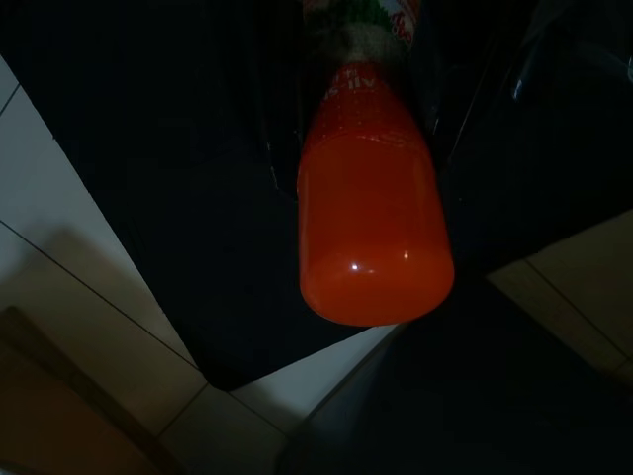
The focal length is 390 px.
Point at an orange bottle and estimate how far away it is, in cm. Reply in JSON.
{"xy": [376, 217], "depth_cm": 6.2}
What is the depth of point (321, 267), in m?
0.065
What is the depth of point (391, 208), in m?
0.062
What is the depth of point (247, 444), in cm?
85.0
